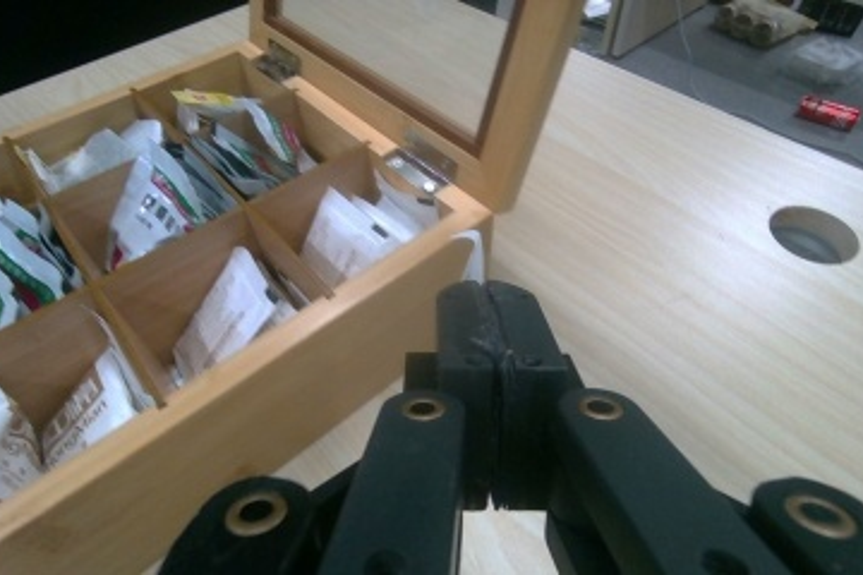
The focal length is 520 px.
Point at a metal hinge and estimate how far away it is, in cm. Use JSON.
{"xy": [413, 161], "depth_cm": 25.6}
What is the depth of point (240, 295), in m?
0.232
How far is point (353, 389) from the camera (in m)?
0.239
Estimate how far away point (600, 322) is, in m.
0.282
